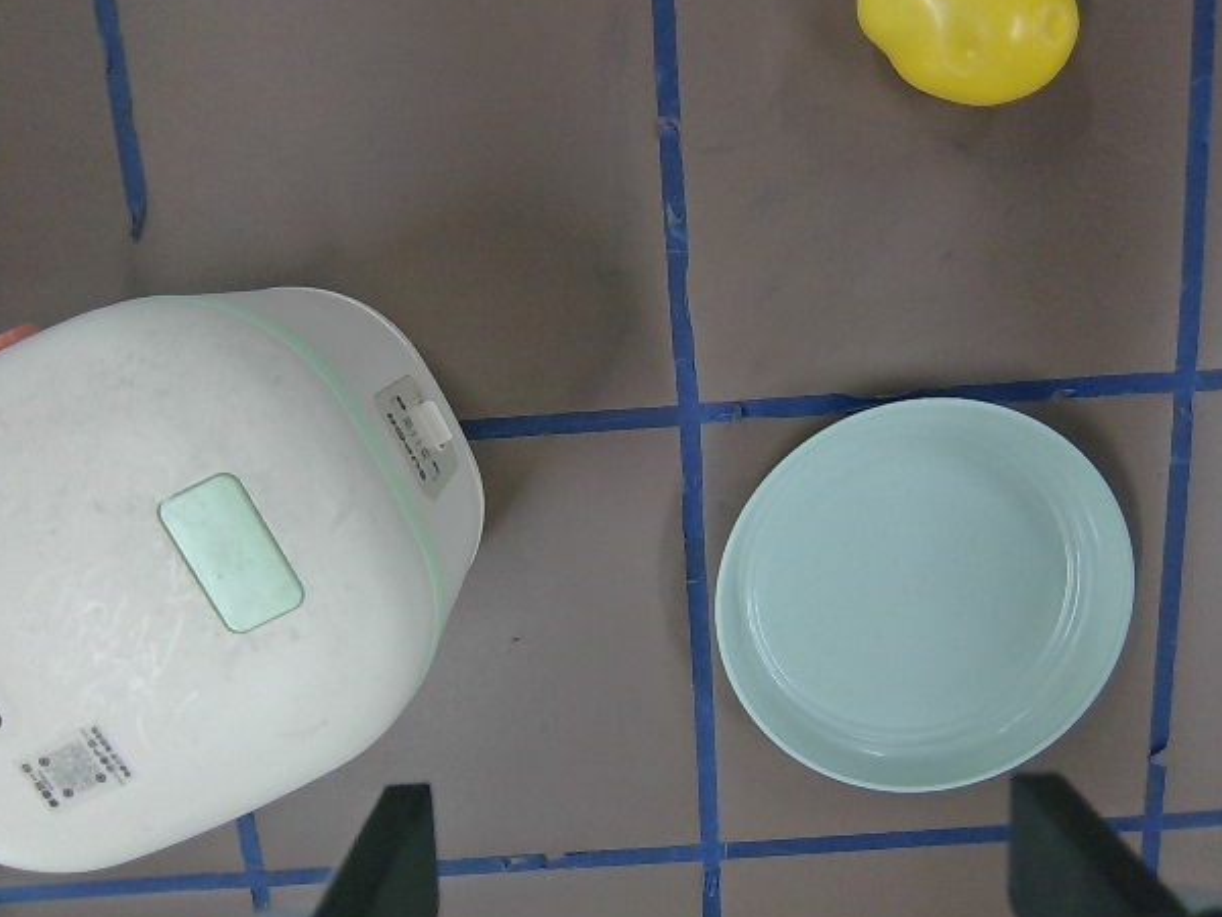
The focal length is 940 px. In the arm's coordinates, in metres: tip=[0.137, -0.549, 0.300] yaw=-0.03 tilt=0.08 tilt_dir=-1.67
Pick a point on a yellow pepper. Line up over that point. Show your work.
Yellow pepper: pixel (968, 31)
Spot straight below the gripper: (675, 467)
Gap right in the picture: about 0.119 m
Gap up in the picture: about 0.187 m
Picture right, in the arm's axes = (cos(yaw), sin(yaw)) = (cos(-0.03), sin(-0.03)) = (1.000, -0.030)
Picture up, in the arm's axes = (-sin(yaw), cos(yaw)) = (0.030, 1.000)
Move = gap right * picture right + gap up * picture up = 0.119 * (1.000, -0.030) + 0.187 * (0.030, 1.000) = (0.125, 0.183) m
New position = tip + move = (0.137, -0.549) + (0.125, 0.183) = (0.262, -0.366) m
Length of the move = sqrt(0.125^2 + 0.183^2) = 0.222 m
Lined up before moving (within 0.02 m)? 0.222 >= 0.02, so no
